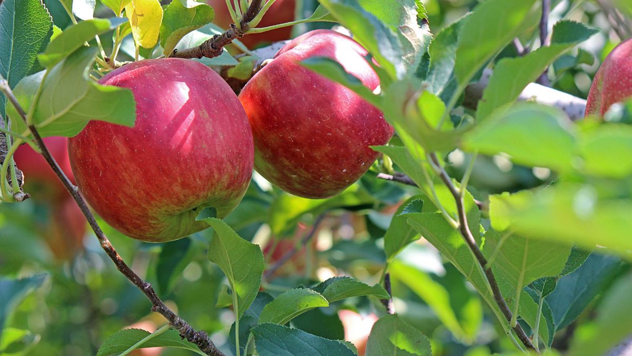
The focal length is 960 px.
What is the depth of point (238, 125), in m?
0.444
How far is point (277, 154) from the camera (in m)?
0.480
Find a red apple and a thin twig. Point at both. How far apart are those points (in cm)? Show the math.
Red apple: pixel (165, 152), depth ≈ 42.1 cm
Thin twig: pixel (477, 251), depth ≈ 37.3 cm
Offset in the image plane ≈ 13.5 cm
Depth offset = 42.1 - 37.3 = 4.8 cm
Distance = √(offset in the image plane² + depth offset²) = √(13.5² + 4.8²) = 14.3 cm
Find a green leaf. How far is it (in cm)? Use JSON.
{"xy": [71, 98], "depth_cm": 37.6}
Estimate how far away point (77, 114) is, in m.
0.381
